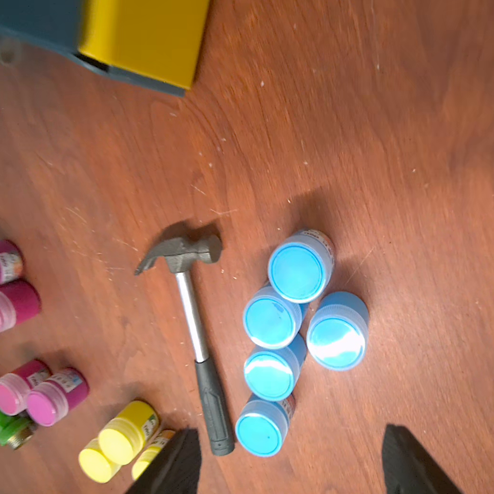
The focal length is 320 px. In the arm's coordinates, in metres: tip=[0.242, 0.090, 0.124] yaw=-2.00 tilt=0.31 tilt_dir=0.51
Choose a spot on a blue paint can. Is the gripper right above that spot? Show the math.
Blue paint can: at (339, 326)
Going straight down, the gripper lands at: (333, 324)
Offset right in the image ~ 0.003 m
Offset up in the image ~ -0.001 m
Image right, in the arm's axes = (cos(yaw), sin(yaw)) = (cos(-2.00), sin(-2.00)) = (-0.416, -0.909)
Image up, in the arm's axes = (-sin(yaw), cos(yaw)) = (0.909, -0.416)
Move = offset right * image right + offset up * image up = 0.003 * (-0.416, -0.909) + (-0.001) * (0.909, -0.416) = (-0.002, -0.002) m
Target = tip + move = (0.242, 0.090) + (-0.002, -0.002) = (0.240, 0.088) m
Distance to move = sqrt((-0.002)**2 + (-0.002)**2) = 0.003 m
Lined up (within 0.02 m)? 0.003 < 0.02, so yes
